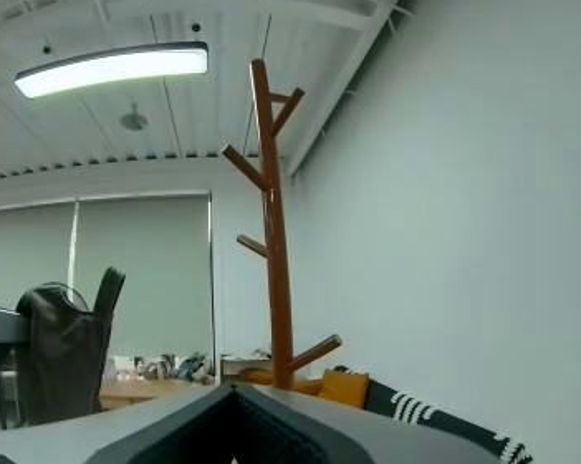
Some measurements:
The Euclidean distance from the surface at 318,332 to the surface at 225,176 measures 195 cm.
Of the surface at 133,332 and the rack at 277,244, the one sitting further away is the surface at 133,332.
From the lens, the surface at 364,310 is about 166 cm away.
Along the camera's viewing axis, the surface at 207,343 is 234 cm out.
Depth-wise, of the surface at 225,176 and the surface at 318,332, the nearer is the surface at 318,332.
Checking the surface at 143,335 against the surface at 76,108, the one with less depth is the surface at 76,108.
